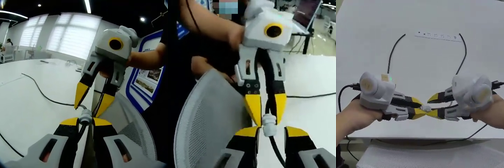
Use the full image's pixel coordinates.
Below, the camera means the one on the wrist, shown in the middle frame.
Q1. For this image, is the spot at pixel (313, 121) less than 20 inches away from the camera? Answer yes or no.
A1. Yes

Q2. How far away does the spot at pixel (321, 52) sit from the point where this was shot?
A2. 187 centimeters

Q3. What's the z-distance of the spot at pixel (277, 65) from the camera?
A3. 16 centimeters

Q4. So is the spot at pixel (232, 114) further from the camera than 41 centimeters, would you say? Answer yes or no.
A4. No

